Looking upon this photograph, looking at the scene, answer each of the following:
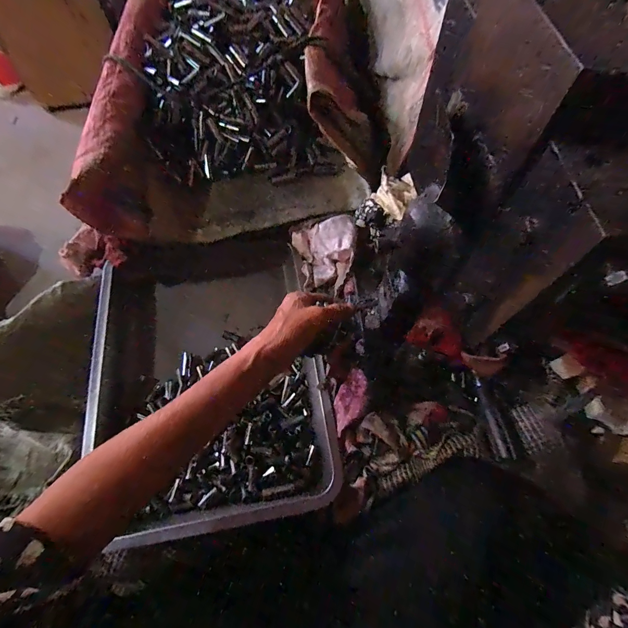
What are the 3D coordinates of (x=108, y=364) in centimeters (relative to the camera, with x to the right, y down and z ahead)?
(-25.9, 6.4, 42.7)

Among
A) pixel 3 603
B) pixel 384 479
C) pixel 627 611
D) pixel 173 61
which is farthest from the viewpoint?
pixel 173 61

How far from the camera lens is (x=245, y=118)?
525mm

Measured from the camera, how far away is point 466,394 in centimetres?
41.0

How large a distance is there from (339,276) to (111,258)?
1.051 ft

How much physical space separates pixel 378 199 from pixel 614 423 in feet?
1.169

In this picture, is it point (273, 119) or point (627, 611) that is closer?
point (627, 611)

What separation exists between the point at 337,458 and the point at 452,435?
0.438ft

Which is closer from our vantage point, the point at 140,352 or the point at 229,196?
the point at 140,352

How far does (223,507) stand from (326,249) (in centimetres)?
33.8

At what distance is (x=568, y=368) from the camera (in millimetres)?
395

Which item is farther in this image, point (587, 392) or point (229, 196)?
point (229, 196)

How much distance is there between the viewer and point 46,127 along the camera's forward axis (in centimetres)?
132.7

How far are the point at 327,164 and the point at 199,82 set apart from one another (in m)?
0.228

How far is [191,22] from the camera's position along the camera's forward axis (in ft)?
1.673

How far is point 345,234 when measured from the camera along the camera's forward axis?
1.498ft

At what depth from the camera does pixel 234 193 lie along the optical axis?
0.531 meters

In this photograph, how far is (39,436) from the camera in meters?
0.404

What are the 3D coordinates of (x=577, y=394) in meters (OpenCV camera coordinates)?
(0.301, 0.092, 0.388)

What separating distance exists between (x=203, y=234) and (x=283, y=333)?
10.12 inches

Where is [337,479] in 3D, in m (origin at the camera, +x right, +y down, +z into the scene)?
(0.026, 0.185, 0.379)

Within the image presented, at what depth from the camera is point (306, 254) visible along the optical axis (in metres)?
0.510

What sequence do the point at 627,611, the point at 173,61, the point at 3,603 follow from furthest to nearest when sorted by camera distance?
the point at 173,61
the point at 627,611
the point at 3,603
